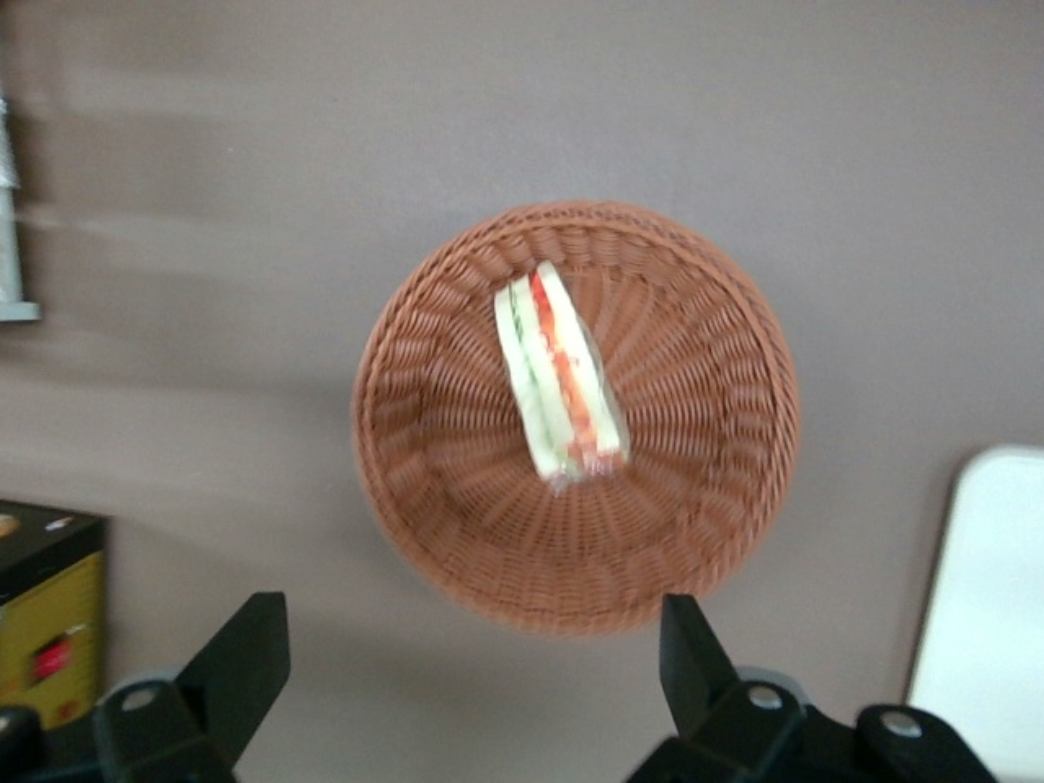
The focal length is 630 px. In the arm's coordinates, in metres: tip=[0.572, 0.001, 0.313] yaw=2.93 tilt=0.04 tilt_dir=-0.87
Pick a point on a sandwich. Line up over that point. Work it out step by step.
Sandwich: pixel (560, 379)
Spot straight below the gripper: (521, 415)
Error right in the picture ≈ 0.026 m
Error up in the picture ≈ 0.035 m
Picture right, in the arm's axes = (cos(yaw), sin(yaw)) = (cos(2.93), sin(2.93)) = (-0.978, 0.210)
Picture up, in the arm's axes = (-sin(yaw), cos(yaw)) = (-0.210, -0.978)
Move = error right × picture right + error up × picture up = 0.026 × (-0.978, 0.210) + 0.035 × (-0.210, -0.978) = (-0.033, -0.029) m
New position = tip + move = (0.572, 0.001) + (-0.033, -0.029) = (0.539, -0.028) m
Distance to move = √((-0.033)² + (-0.029)²) = 0.044 m
Already lined up (within 0.02 m)? 0.044 ≥ 0.02, so no
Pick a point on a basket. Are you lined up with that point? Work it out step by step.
Basket: pixel (441, 490)
Spot straight below the gripper: (521, 415)
Error right in the picture ≈ -0.060 m
Error up in the picture ≈ -0.056 m
Picture right, in the arm's axes = (cos(yaw), sin(yaw)) = (cos(2.93), sin(2.93)) = (-0.978, 0.210)
Picture up, in the arm's axes = (-sin(yaw), cos(yaw)) = (-0.210, -0.978)
Move = error right × picture right + error up × picture up = -0.060 × (-0.978, 0.210) + (-0.056) × (-0.210, -0.978) = (0.070, 0.042) m
New position = tip + move = (0.572, 0.001) + (0.070, 0.042) = (0.642, 0.043) m
Distance to move = √(0.070² + 0.042²) = 0.082 m
Lined up (within 0.02 m)? 0.082 ≥ 0.02, so no
